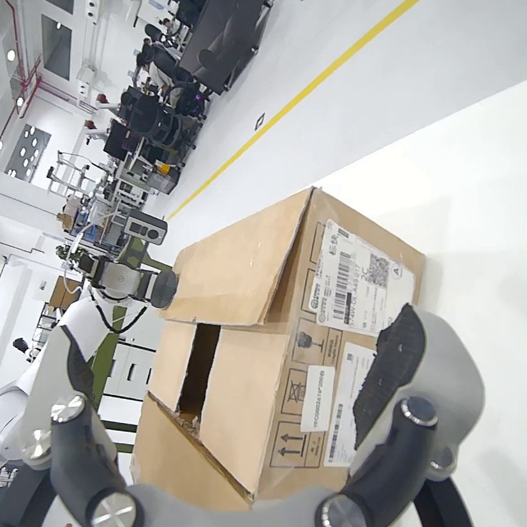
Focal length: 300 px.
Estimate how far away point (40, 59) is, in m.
5.320
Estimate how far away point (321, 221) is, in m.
0.236
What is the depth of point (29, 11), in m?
4.569
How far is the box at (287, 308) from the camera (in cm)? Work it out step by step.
Actual size ≈ 23.8 cm
Opposite edges: (236, 491), (321, 191)
Size in the image = √((321 − 236)² + (491 − 191)²) = 312 px
Depth = focal length × actual size ÷ size in the image = 300 × 23.8 ÷ 312 = 22.9 cm
